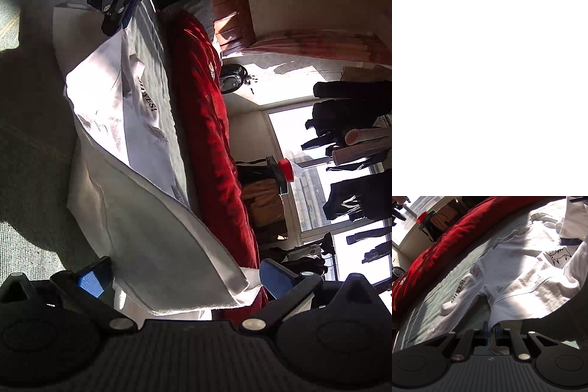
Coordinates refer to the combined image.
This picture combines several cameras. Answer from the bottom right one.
(1) So how far away from us is the red duvet near (435,256) in this picture? No need to be exact.
Solution: In camera coordinates, the red duvet near (435,256) has a depth of 575 millimeters.
(2) Could you estimate how far the white T-shirt near (507,274) is from the camera? No need to be exact.
Solution: The range from the camera to the white T-shirt near (507,274) is 282 millimeters.
(3) Tell me how far into the scene the grey-green bed cover near (456,280) sits, measured from the camera. No need to be exact.
Solution: In this image, the depth of the grey-green bed cover near (456,280) is roughly 442 millimeters.
(4) What's the range from the camera to the spot at pixel (463,238)? No need to be exact.
Solution: The z-distance from the camera to the spot at pixel (463,238) is 525 millimeters.
(5) The spot at pixel (415,233) nearer to the lens than the spot at pixel (447,341)? Return a boolean.
Solution: False
(6) what depth is the spot at pixel (498,329) at
No need to be exact.
Solution: By my estimate, the spot at pixel (498,329) is 106 millimeters from the camera.
(7) Distance of the spot at pixel (401,345) from the lens? No need to be exact.
Solution: The range from the camera to the spot at pixel (401,345) is 518 millimeters.
(8) So which is further, the spot at pixel (412,300) or the spot at pixel (436,261)?
Solution: Between the spot at pixel (412,300) and the spot at pixel (436,261), the more distant from the lens is the spot at pixel (412,300).
